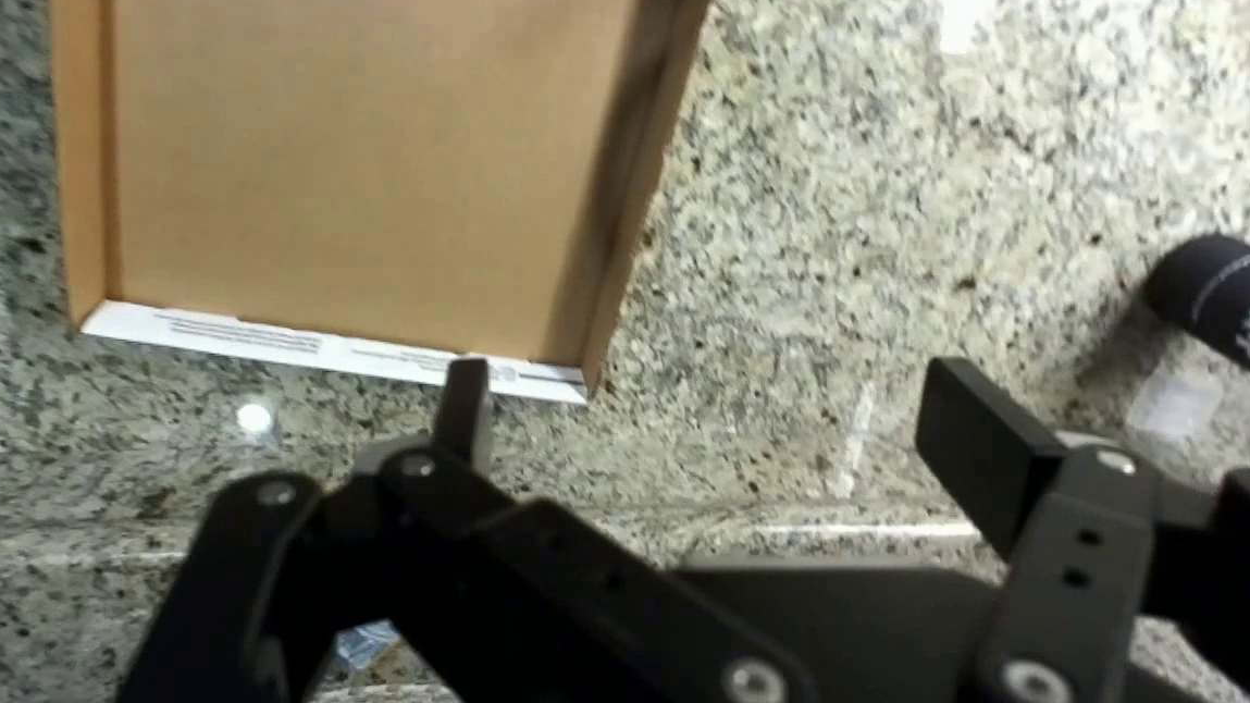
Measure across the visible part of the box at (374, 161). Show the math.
Actual size: about 34.1 cm
Edges: (59, 161), (660, 161)
Apparent size = 660 - 59 = 601 px
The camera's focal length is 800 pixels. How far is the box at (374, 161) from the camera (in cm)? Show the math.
Depth = focal length * actual size / apparent size = 800 * 34.1 / 601 = 45.4 cm
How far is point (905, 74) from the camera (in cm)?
49.2
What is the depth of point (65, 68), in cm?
41.7
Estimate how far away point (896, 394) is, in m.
0.597
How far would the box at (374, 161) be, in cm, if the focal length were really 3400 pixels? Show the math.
Depth = focal length * actual size / apparent size = 3400 * 34.1 / 601 = 192.9 cm
